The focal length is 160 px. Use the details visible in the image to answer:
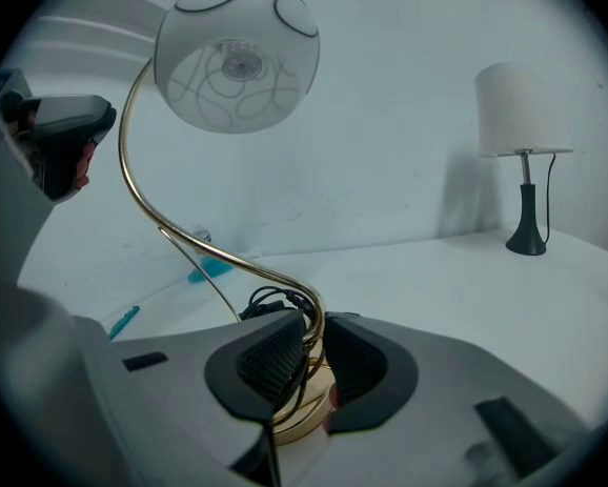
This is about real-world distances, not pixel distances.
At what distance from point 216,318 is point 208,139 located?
2.395ft

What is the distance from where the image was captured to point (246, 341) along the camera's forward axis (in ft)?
0.22

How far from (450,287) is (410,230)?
24.4cm

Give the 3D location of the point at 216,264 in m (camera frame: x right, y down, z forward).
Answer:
(-0.315, 0.077, 0.533)

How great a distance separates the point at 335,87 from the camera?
13.59 inches

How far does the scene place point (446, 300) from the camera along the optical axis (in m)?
0.18

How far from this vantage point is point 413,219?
386mm

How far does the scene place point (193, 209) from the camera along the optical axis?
1.973 ft

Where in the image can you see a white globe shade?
[237, 57]

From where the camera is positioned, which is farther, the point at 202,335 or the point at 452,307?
the point at 452,307

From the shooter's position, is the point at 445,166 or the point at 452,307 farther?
the point at 445,166

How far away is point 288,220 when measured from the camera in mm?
546

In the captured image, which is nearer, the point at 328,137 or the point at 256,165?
the point at 328,137

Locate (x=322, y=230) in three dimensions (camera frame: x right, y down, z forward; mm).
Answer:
(60, -41, 509)

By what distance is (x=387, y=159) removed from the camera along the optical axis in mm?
365

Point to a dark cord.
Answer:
[275,306]

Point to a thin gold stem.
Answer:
(154, 214)

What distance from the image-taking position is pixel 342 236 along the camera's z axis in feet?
1.60

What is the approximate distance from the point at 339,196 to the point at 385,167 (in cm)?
15.6

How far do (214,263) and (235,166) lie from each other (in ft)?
1.25
